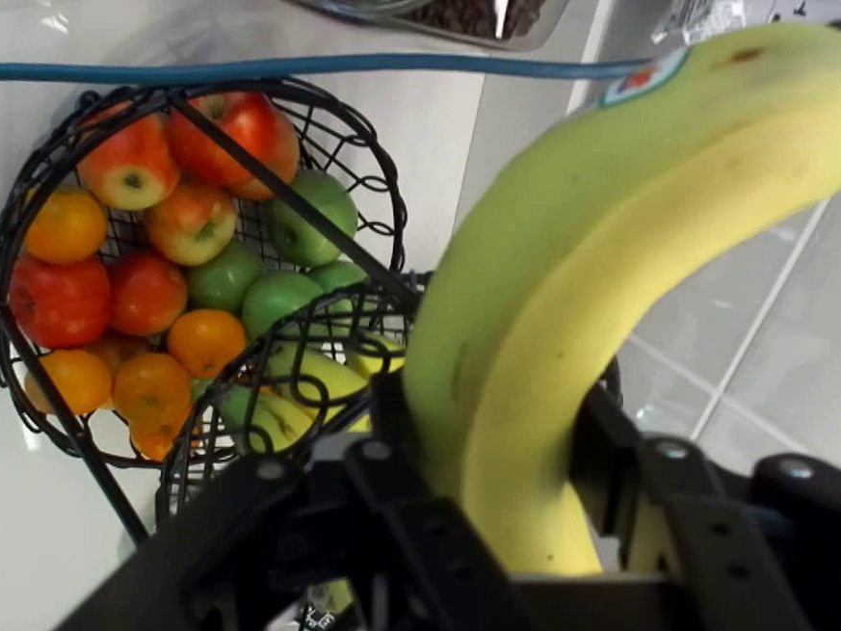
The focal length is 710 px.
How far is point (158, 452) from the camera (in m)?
0.524
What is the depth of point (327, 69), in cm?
37.1
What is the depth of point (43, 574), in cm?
67.8
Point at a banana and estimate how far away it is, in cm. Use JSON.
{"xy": [279, 417], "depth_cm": 26.6}
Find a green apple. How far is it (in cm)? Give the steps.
Pixel: (219, 280)
Endpoints: (202, 308), (241, 242)
Size in the image = sqrt((241 - 202)**2 + (308 - 242)**2) = 77 px
Real size ~ 5.7 cm
Depth = focal length * real size / size in the image = 710 * 5.7 / 77 = 52.6 cm
